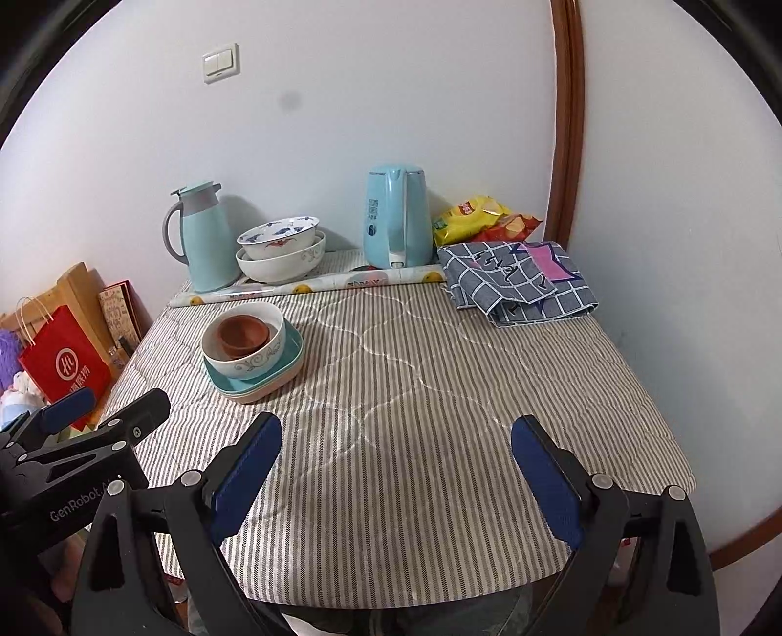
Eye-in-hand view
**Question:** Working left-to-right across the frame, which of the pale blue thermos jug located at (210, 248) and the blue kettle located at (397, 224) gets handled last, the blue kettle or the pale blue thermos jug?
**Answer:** The blue kettle.

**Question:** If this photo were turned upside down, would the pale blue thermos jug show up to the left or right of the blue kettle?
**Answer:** Right.

